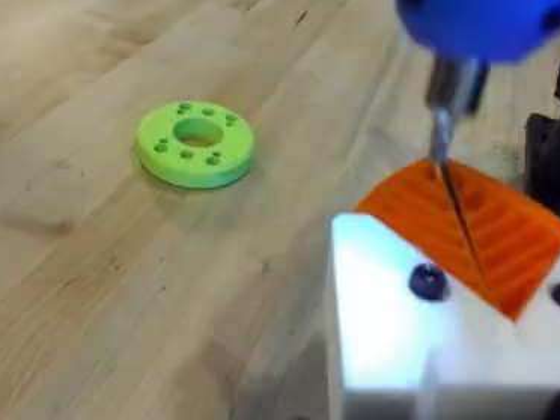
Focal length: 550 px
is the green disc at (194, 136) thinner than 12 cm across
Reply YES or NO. YES.
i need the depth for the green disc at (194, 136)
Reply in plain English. About 43.4 cm from the camera.
